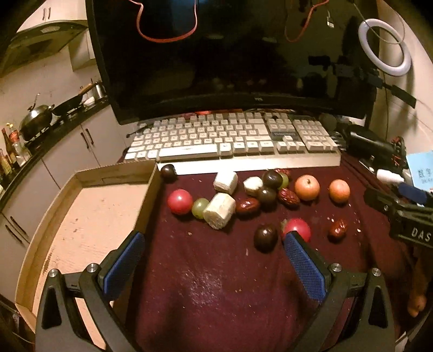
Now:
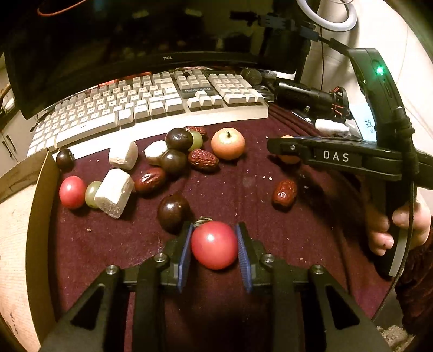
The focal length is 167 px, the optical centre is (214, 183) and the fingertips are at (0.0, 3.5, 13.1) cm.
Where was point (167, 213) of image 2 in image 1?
[262, 235]
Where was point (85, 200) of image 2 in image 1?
[191, 210]
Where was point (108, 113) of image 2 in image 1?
[210, 142]
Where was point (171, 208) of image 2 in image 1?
[266, 232]
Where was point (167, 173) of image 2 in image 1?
[260, 204]
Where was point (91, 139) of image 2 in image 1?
[192, 161]
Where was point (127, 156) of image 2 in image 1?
[231, 184]
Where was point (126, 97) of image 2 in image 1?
[225, 131]
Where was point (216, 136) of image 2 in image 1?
[299, 180]
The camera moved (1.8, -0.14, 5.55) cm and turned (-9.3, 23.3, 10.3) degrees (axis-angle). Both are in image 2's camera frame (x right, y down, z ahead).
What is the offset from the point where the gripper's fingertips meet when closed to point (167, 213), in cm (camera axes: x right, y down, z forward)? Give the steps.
In image 1: (262, 235)
Lens distortion: too large to triangulate
Estimated depth ~ 11.2 cm
Right of the camera ~ -3.3 cm
Down from the camera ~ 2.1 cm
From the fingertips = (right, down, depth) - fingertips = (-3.3, 2.1, 11.2) - (0.0, 3.5, 13.1) = (-3.3, -1.4, -1.9) cm
Between the fingers? maybe
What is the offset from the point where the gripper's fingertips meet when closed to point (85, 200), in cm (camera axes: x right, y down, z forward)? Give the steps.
In image 1: (191, 210)
Lens distortion: too large to triangulate
Estimated depth ~ 11.7 cm
Right of the camera ~ -11.7 cm
Down from the camera ~ 1.6 cm
From the fingertips = (right, down, depth) - fingertips = (-11.7, 1.6, 11.7) - (0.0, 3.5, 13.1) = (-11.7, -1.9, -1.4) cm
Between the fingers? no
